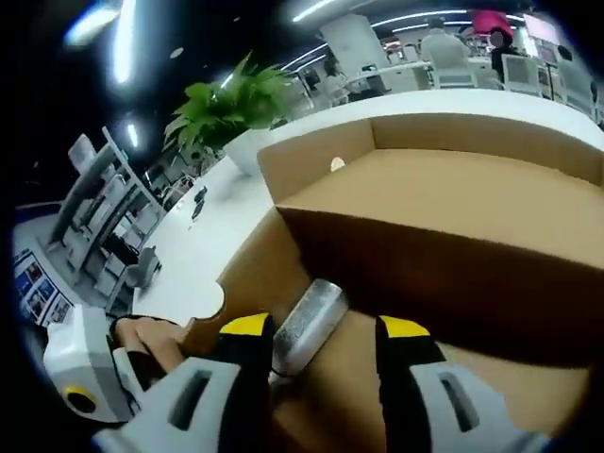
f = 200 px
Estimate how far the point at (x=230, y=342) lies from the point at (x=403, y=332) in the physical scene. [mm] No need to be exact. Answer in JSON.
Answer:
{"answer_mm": 81}
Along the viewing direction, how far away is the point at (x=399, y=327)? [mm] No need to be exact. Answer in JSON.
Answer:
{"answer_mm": 86}
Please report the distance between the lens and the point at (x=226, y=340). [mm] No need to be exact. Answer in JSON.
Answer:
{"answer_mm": 72}
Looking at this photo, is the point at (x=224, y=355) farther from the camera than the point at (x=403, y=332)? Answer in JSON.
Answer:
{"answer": false}
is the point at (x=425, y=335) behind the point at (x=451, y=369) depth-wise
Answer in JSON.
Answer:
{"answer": true}
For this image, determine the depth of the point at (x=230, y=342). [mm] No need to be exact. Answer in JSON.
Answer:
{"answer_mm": 71}
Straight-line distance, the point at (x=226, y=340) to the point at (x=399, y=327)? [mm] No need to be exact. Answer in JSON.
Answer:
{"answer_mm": 83}
